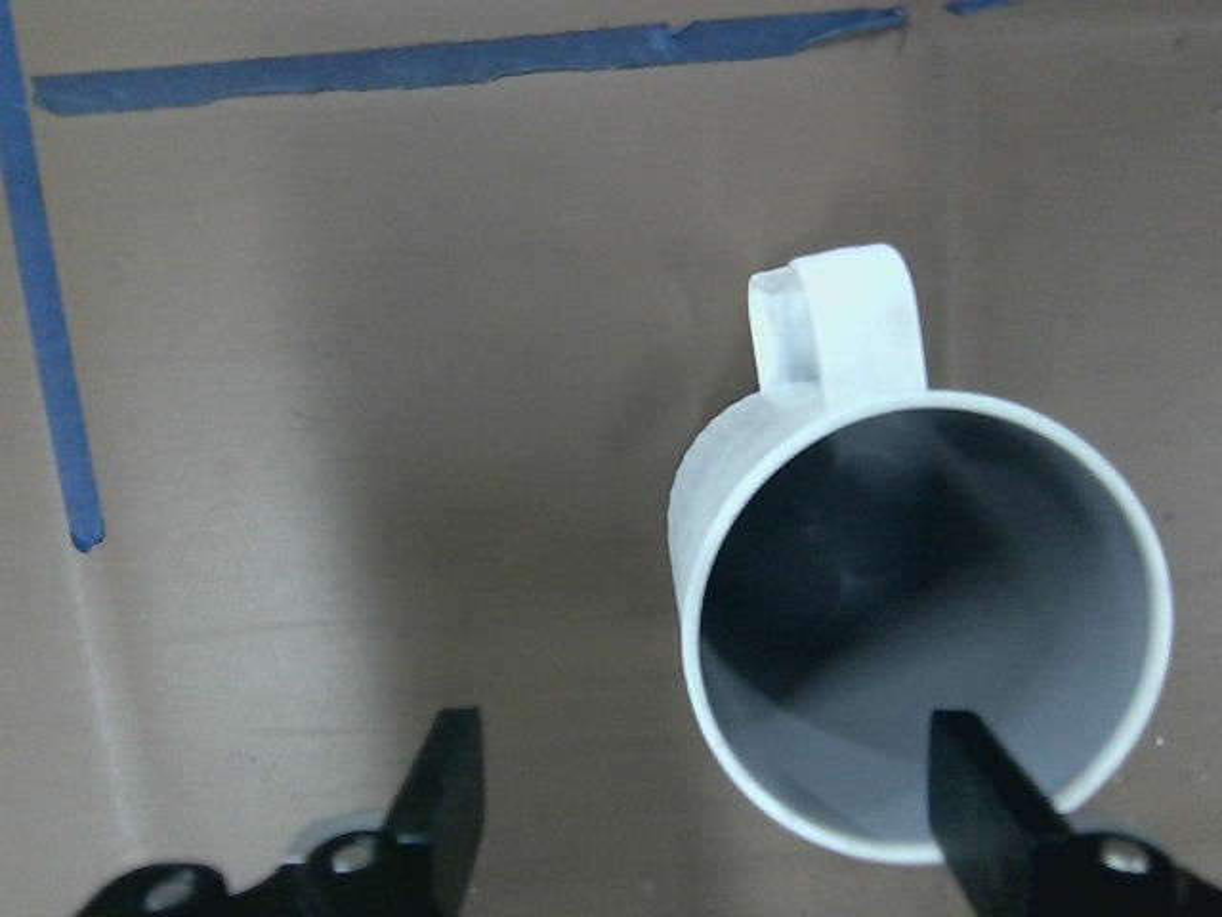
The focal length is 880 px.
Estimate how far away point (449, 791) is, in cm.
12.5
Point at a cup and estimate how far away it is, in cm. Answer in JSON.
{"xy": [898, 549], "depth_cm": 24.1}
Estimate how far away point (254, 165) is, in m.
0.23
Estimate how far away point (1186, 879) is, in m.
0.10
